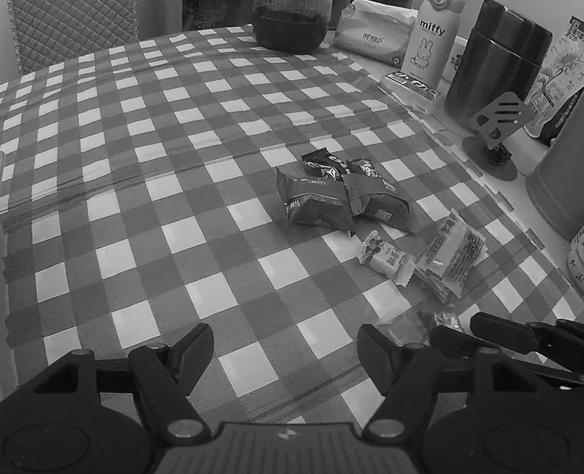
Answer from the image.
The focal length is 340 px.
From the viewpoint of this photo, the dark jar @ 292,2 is 43 cm away.
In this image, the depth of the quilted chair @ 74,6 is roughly 72 cm.
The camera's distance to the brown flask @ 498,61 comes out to 36 cm.
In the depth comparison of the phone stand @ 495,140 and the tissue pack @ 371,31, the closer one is the phone stand.
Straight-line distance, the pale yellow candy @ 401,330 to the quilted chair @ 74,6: 119 cm.
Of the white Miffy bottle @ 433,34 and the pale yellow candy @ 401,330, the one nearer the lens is the pale yellow candy.
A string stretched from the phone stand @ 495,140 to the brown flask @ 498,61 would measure 12 cm.
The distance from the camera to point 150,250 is 24 cm.
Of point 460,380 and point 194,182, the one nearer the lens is point 460,380.
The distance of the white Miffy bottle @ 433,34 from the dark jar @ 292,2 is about 22 cm.
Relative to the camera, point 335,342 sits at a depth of 21 cm.
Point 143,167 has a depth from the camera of 29 cm.
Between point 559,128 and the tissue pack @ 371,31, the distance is 38 cm.
